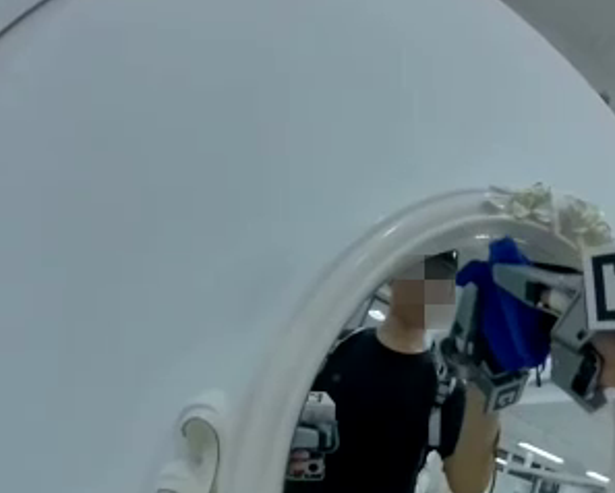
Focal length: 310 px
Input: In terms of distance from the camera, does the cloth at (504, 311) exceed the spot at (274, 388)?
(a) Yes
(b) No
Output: (a) Yes
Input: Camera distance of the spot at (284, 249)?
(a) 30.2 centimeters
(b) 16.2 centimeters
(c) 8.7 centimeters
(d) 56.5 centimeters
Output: (a) 30.2 centimeters
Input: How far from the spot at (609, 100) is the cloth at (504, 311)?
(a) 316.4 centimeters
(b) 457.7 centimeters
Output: (b) 457.7 centimeters
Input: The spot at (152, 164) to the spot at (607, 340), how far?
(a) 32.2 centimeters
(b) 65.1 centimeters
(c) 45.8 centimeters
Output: (c) 45.8 centimeters
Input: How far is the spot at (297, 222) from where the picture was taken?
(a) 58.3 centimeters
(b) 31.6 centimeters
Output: (b) 31.6 centimeters
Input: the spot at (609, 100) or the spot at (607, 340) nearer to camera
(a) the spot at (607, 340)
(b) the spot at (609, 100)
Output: (a) the spot at (607, 340)
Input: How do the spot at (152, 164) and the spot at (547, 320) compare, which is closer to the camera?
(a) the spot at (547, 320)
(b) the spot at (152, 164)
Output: (a) the spot at (547, 320)
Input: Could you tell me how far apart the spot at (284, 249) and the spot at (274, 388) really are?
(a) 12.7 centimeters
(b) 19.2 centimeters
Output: (a) 12.7 centimeters
